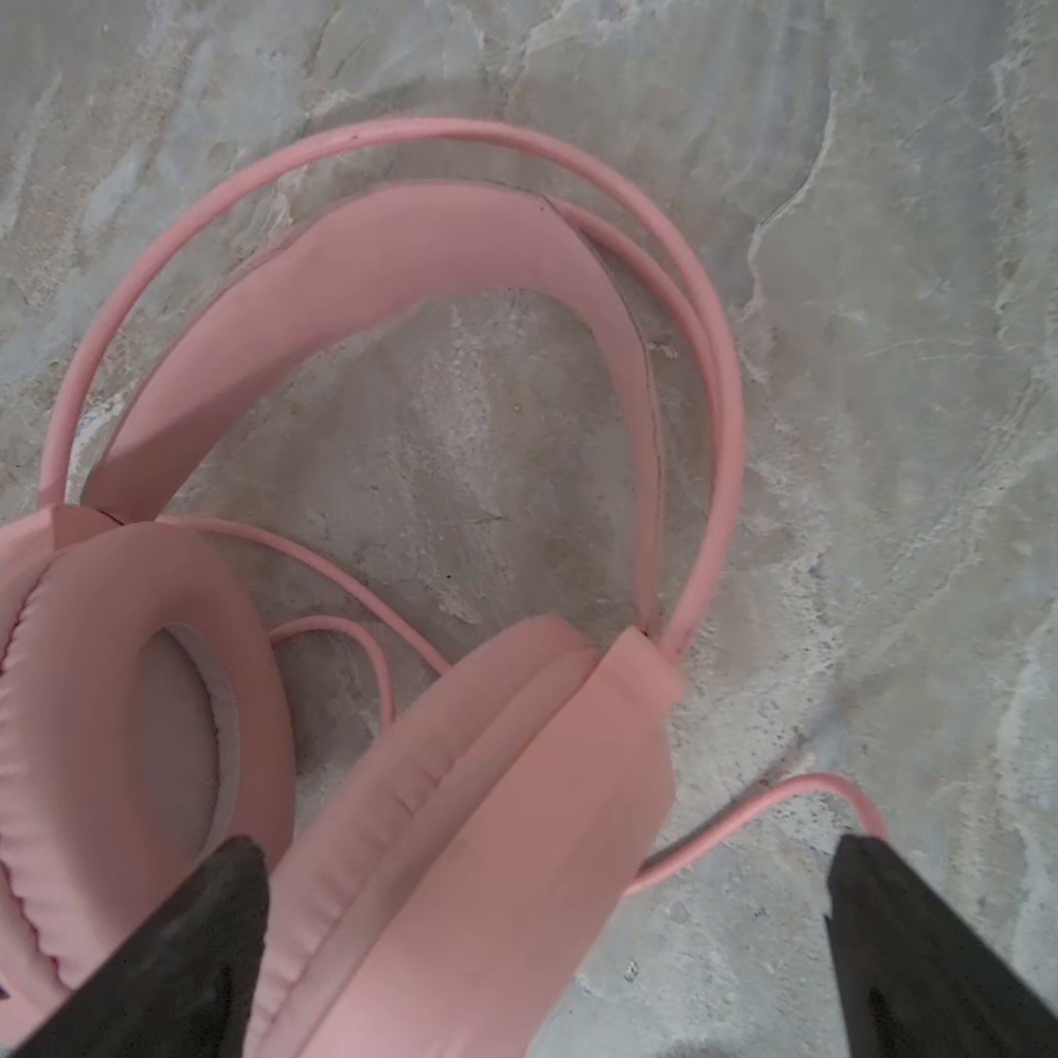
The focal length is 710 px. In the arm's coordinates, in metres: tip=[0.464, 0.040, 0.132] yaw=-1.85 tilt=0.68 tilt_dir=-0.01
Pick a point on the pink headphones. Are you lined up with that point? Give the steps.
Pink headphones: pixel (77, 747)
Spot straight below the gripper: (565, 831)
Error right in the image ≈ -0.091 m
Error up in the image ≈ 0.010 m
Image right, in the arm's axes = (cos(yaw), sin(yaw)) = (cos(-1.85), sin(-1.85)) = (-0.276, -0.961)
Image up, in the arm's axes = (-sin(yaw), cos(yaw)) = (0.961, -0.276)
Move = error right × image right + error up × image up = -0.091 × (-0.276, -0.961) + 0.010 × (0.961, -0.276) = (0.035, 0.085) m
Goal = tip + move = (0.464, 0.040) + (0.035, 0.085) = (0.499, 0.125) m
Length of the move = √(0.035² + 0.085²) = 0.092 m
Lined up (within 0.02 m)? 0.092 ≥ 0.02, so no
